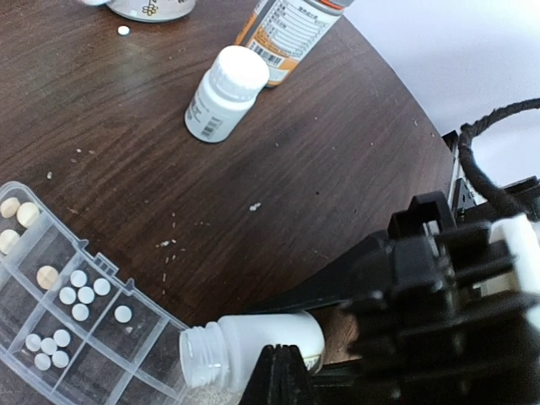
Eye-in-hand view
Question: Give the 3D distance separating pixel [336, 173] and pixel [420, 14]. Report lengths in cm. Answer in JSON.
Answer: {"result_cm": 35.3}

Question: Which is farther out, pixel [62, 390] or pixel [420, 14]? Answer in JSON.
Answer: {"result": "pixel [420, 14]"}

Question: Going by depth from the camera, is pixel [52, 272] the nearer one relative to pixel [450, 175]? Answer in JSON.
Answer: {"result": true}

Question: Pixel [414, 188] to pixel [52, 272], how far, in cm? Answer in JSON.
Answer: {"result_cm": 33.4}

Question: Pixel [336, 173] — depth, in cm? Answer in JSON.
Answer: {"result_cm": 23.1}

